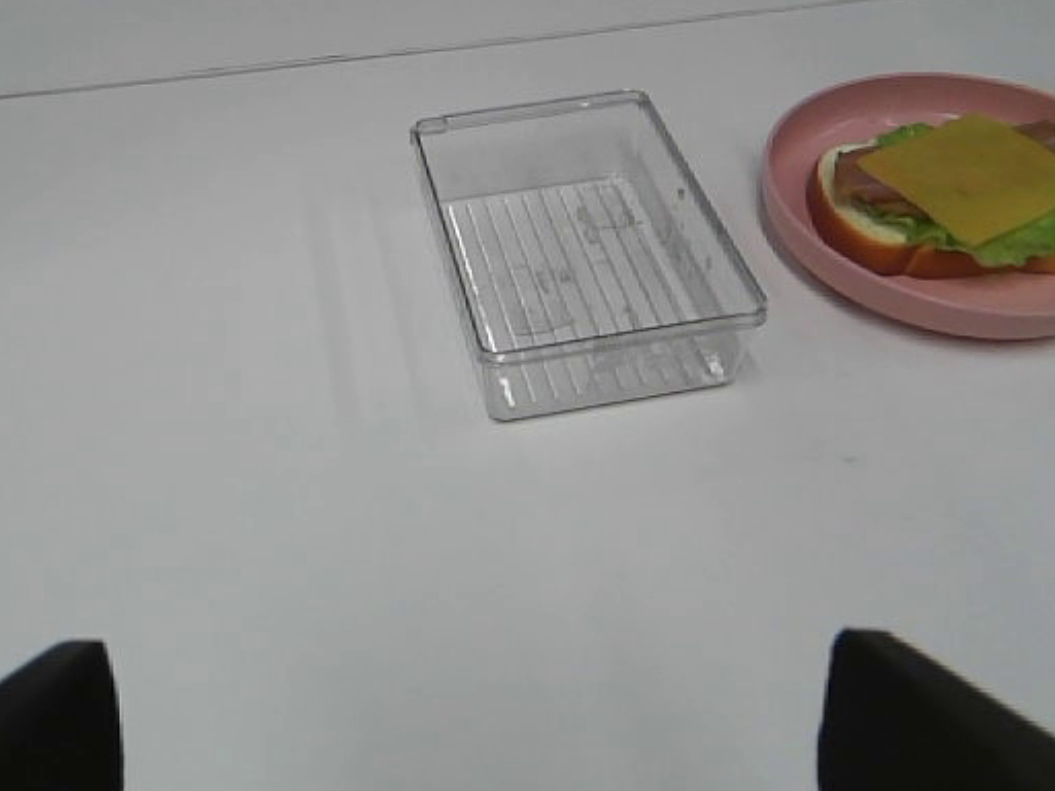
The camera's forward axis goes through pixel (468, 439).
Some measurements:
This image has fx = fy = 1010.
Q: Suppose the camera sits at the origin with axes x right, y down, z forward. Where, in mm, is the bread slice?
A: (208, -98, 522)
Q: Roughly where is the yellow cheese square relative to the camera, in mm? Use x right, y down, z forward for the axes and give x, y, z.
A: (264, -133, 528)
